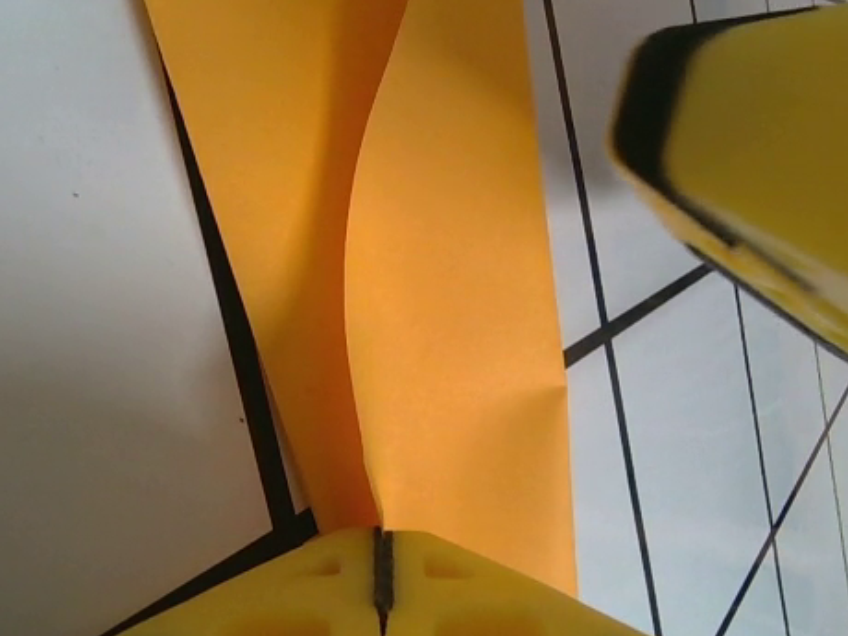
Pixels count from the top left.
Estimate the left/right move needed to align the gripper with the thin orange-yellow paper sheet at pixel x=345, y=59. (Unit: centimeters)
-> Left 0.6 centimetres
Does the TCP fall short of the thin orange-yellow paper sheet at pixel x=345, y=59 after 2 centimetres along its heading?
A. Yes
B. No
-> A. Yes
How much should the hand move up or down, in its own frame, to line up with the thin orange-yellow paper sheet at pixel x=345, y=59?
A. down 5.7 centimetres
B. up 5.7 centimetres
-> B. up 5.7 centimetres
